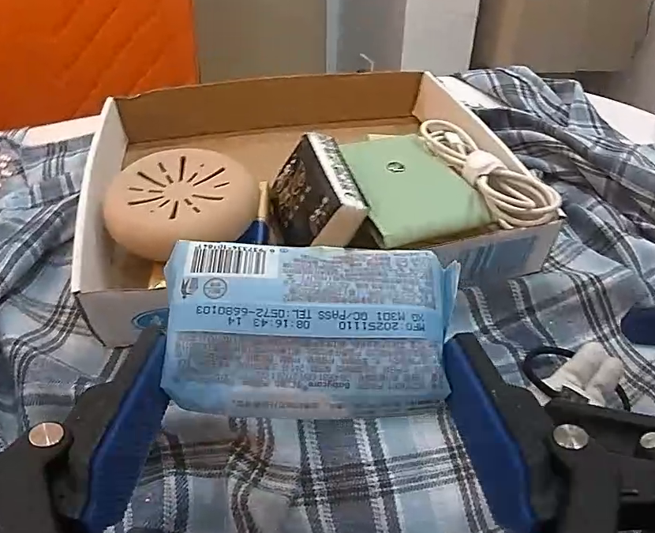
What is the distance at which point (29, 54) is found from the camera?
48.8 cm

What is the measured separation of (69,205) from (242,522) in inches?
8.44

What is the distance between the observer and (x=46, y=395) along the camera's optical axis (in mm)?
166

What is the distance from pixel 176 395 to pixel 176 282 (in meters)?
0.03

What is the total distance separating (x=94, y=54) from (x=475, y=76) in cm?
44.7

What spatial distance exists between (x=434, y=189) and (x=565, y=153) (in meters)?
0.14

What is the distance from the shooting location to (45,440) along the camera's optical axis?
7.1 centimetres

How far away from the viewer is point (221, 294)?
112mm

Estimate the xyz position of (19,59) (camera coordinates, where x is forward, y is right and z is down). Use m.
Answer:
(0.488, -0.396, -0.256)

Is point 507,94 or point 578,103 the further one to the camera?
point 507,94

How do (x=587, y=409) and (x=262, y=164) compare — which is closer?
(x=587, y=409)

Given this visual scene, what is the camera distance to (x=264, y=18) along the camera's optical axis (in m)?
0.94

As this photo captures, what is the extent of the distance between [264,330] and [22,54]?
59.7 cm

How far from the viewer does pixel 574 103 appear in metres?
0.39

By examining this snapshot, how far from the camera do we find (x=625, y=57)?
1.48 m

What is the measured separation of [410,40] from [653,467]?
4.238ft

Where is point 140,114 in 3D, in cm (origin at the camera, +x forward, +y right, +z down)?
(31.0, -13.1, -10.4)

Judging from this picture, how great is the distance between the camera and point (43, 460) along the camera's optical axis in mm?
66

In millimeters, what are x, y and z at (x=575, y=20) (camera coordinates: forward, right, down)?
(1286, 829, -775)

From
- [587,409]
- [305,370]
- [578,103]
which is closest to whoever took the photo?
[305,370]

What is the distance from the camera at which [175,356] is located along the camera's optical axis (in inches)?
4.19

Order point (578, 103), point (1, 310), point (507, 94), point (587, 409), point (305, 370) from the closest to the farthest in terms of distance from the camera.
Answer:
point (305, 370) → point (587, 409) → point (1, 310) → point (578, 103) → point (507, 94)

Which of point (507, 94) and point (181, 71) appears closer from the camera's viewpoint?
point (507, 94)
